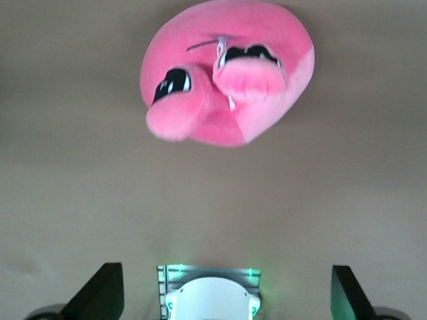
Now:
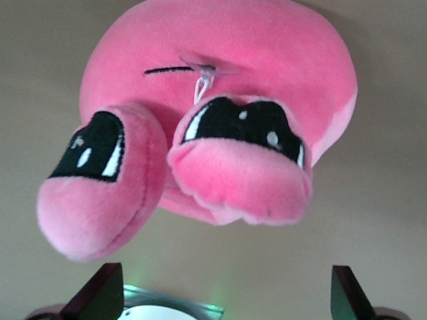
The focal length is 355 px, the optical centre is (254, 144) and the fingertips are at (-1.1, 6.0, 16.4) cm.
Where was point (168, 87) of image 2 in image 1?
[202, 54]
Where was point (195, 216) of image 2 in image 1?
[229, 136]
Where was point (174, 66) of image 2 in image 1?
[203, 42]
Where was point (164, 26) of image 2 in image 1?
[191, 24]
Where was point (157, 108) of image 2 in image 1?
[199, 64]
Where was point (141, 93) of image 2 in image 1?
[187, 60]
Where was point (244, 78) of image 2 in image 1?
[242, 40]
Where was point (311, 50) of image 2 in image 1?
[277, 23]
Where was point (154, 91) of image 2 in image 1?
[195, 57]
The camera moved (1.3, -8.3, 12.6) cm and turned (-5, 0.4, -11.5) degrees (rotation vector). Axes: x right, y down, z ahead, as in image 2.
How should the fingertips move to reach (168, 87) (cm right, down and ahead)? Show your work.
Same point in image 1: (202, 54)
Lens distortion: small
With the camera's turn undone = (202, 54) rotated by (5, -0.4, 11.5) degrees = (221, 11)
Disparity in y = 11 − 87 = -76 px
Pixels from centre = 11 − 144 = -133 px
Depth = (focal length × move down − pixels from centre × move ahead) ÷ disparity = (355 × (-8.3) − (-133) × 12.6) ÷ (-76) = (-2946.5 − (-1675.8)) ÷ (-76) = -1270.7 ÷ (-76) = 16.7 cm
Right of the camera = (x − centre x) × depth ÷ focal length = (168 − 254) × 16.7 ÷ 355 = -4.0 cm
Down from the camera = (y − centre y) × depth ÷ focal length = (87 − 144) × 16.7 ÷ 355 = -2.7 cm
From the fingertips = (right, down, depth) − fingertips = (-4.0, -2.7, 16.7) − (-1.1, 6.0, 16.4) = (-2.9, -8.7, 0.3) cm
Between the fingers? no
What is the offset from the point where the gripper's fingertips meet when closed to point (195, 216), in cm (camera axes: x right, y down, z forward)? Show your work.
Same point in image 1: (229, 136)
Lens distortion: small
With the camera's turn undone = (229, 136) rotated by (5, -0.4, 11.5) degrees = (232, 100)
Disparity in y = 100 − 216 = -116 px
Pixels from centre = 100 − 144 = -44 px
Depth = (focal length × move down − pixels from centre × move ahead) ÷ disparity = (355 × (-8.3) − (-44) × 12.6) ÷ (-116) = (-2946.5 − (-554.4)) ÷ (-116) = -2392.1 ÷ (-116) = 20.6 cm
Right of the camera = (x − centre x) × depth ÷ focal length = (195 − 254) × 20.6 ÷ 355 = -3.4 cm
Down from the camera = (y − centre y) × depth ÷ focal length = (216 − 144) × 20.6 ÷ 355 = 4.2 cm
From the fingertips = (right, down, depth) − fingertips = (-3.4, 4.2, 20.6) − (-1.1, 6.0, 16.4) = (-2.3, -1.8, 4.2) cm
Between the fingers? no
